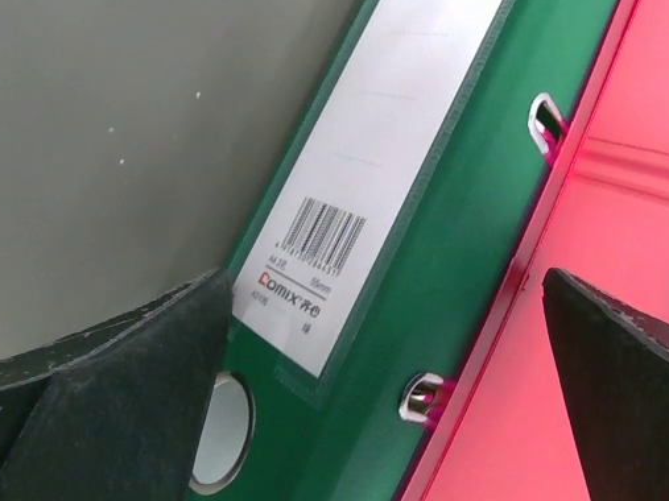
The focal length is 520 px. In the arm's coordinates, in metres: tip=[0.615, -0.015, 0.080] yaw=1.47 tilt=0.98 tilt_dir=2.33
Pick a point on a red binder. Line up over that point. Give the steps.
Red binder: at (667, 127)
Where the gripper would land: (388, 280)
Offset right in the picture ≈ 0.142 m
Offset up in the picture ≈ 0.041 m
Picture right, in the arm's axes = (cos(yaw), sin(yaw)) = (cos(1.47), sin(1.47)) = (0.101, 0.995)
Picture up, in the arm's axes = (-sin(yaw), cos(yaw)) = (-0.995, 0.101)
Move = offset right × picture right + offset up × picture up = 0.142 × (0.101, 0.995) + 0.041 × (-0.995, 0.101) = (-0.026, 0.145) m
New position = tip + move = (0.615, -0.015) + (-0.026, 0.145) = (0.589, 0.130) m
Distance to move = √((-0.026)² + 0.145²) = 0.147 m
Lined up before moving (within 0.02 m)? 0.147 ≥ 0.02, so no
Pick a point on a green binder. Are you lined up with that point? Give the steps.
Green binder: at (331, 455)
Where the gripper would land: (388, 280)
Offset right in the picture ≈ -0.031 m
Offset up in the picture ≈ -0.034 m
Picture right, in the arm's axes = (cos(yaw), sin(yaw)) = (cos(1.47), sin(1.47)) = (0.101, 0.995)
Picture up, in the arm's axes = (-sin(yaw), cos(yaw)) = (-0.995, 0.101)
Move = offset right × picture right + offset up × picture up = -0.031 × (0.101, 0.995) + (-0.034) × (-0.995, 0.101) = (0.031, -0.034) m
New position = tip + move = (0.615, -0.015) + (0.031, -0.034) = (0.646, -0.049) m
Distance to move = √(0.031² + (-0.034)²) = 0.046 m
Lined up (within 0.02 m)? 0.046 ≥ 0.02, so no
